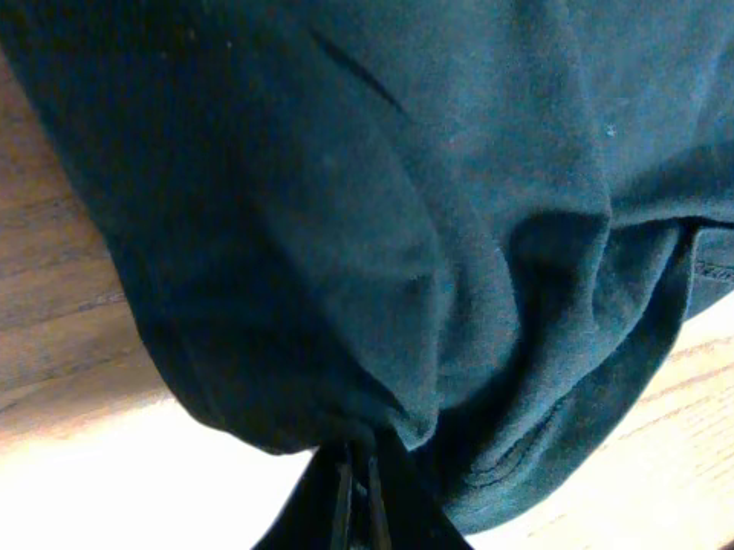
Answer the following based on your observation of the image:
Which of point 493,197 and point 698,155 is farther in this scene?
point 698,155

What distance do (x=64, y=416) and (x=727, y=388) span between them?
0.701 ft

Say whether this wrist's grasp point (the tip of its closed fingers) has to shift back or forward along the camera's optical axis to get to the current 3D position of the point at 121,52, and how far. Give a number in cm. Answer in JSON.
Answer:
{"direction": "back", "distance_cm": 2.1}

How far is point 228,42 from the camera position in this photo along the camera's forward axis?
3.11 inches

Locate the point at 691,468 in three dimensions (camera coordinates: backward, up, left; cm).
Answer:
(-19.6, -7.6, -12.7)

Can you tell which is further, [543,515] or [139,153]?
[543,515]

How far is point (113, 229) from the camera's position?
8.4 cm

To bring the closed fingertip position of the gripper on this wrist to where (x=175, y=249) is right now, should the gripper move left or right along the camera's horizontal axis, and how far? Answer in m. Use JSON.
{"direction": "left", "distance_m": 0.031}

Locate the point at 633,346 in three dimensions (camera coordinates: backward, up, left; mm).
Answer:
(-154, -22, -82)

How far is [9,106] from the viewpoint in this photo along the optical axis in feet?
0.238

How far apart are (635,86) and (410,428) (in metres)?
0.100

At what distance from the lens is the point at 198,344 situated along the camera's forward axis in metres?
0.096

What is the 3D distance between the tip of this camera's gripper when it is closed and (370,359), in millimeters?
20

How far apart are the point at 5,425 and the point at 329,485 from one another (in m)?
0.063

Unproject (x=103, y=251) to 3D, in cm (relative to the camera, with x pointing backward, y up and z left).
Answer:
(-8.5, 0.4, 4.6)

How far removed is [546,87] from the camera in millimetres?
109

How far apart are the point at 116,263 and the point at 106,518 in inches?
2.23

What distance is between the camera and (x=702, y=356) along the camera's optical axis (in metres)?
0.173

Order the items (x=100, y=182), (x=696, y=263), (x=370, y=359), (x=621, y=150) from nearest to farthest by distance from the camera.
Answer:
(x=100, y=182) → (x=370, y=359) → (x=621, y=150) → (x=696, y=263)

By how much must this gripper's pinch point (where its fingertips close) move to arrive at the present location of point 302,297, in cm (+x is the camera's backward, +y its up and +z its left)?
(-0.3, 3.0, 0.9)

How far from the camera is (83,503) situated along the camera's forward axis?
0.099 m

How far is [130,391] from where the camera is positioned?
9.5cm

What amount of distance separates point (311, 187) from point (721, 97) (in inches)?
4.76

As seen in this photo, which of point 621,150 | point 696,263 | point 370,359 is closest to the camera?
point 370,359

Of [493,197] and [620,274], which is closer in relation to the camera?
[493,197]

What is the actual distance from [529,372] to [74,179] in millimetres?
113

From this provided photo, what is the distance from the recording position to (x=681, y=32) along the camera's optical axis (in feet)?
0.404
